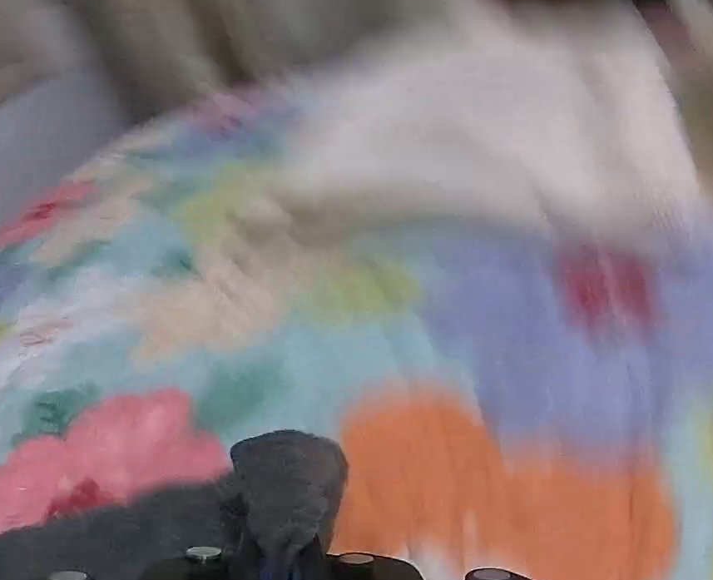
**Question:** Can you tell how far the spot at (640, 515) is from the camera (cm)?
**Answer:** 16.4 cm

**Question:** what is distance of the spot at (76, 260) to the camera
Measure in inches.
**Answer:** 20.3 in

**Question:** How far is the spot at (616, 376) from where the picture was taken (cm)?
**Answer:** 21.3 cm

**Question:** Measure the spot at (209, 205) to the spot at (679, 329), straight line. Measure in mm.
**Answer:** 391 mm

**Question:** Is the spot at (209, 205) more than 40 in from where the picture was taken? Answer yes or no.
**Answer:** no

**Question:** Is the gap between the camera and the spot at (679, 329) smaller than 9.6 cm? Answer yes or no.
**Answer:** no

